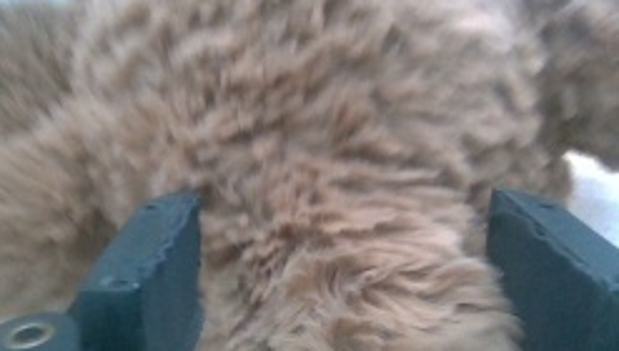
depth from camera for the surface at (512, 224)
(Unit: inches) 3.4in.
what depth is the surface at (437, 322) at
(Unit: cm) 8.2cm.
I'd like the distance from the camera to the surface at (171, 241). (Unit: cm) 7.8cm.
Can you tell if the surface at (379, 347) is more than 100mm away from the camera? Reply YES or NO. NO.
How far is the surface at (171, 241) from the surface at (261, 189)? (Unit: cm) 1.9cm.
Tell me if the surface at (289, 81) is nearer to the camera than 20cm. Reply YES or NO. YES.
